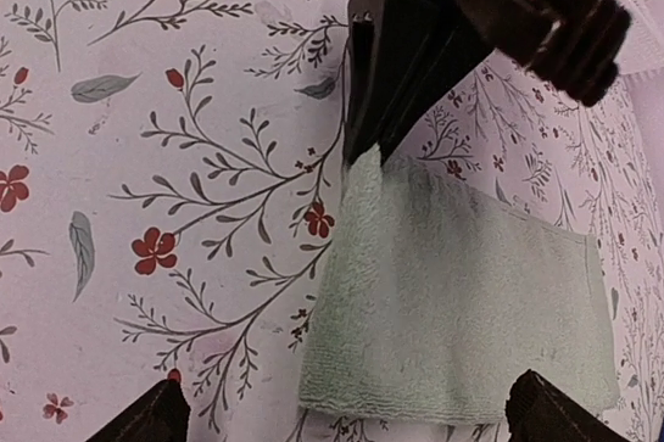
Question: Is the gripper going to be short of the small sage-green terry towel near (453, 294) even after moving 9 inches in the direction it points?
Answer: no

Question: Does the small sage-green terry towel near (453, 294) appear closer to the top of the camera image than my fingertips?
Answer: yes

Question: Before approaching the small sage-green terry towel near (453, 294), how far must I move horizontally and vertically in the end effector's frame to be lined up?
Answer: right by 2.2 inches and down by 1.9 inches

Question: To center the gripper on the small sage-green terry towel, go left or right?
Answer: right

